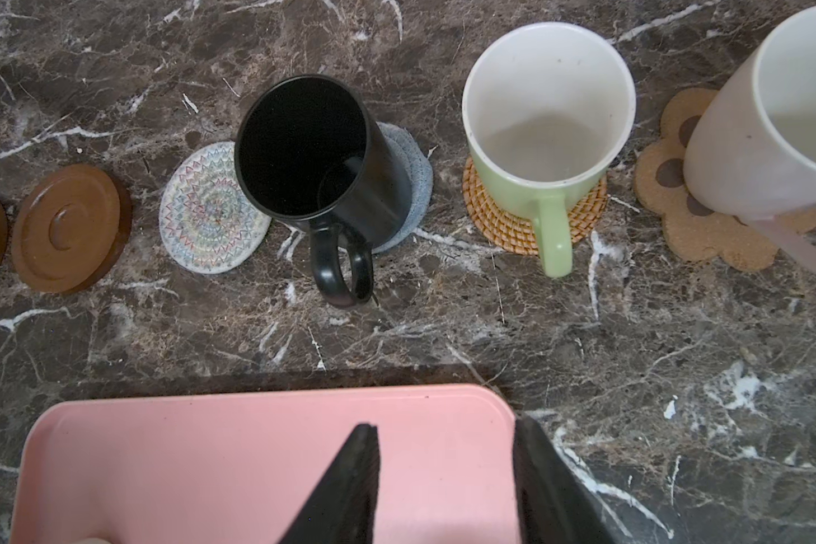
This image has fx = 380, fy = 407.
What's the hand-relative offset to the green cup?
Right by 6.4 centimetres, up by 4.8 centimetres, forward by 18.6 centimetres
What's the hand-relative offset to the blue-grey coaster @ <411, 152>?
Left by 3.0 centimetres, up by 0.4 centimetres, forward by 23.4 centimetres
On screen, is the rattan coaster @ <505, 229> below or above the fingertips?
Above
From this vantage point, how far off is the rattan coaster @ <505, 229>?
Approx. 28.1 centimetres
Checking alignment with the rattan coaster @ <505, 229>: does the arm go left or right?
Right
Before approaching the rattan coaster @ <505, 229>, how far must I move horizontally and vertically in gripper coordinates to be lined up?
Right by 4.2 centimetres, down by 3.8 centimetres
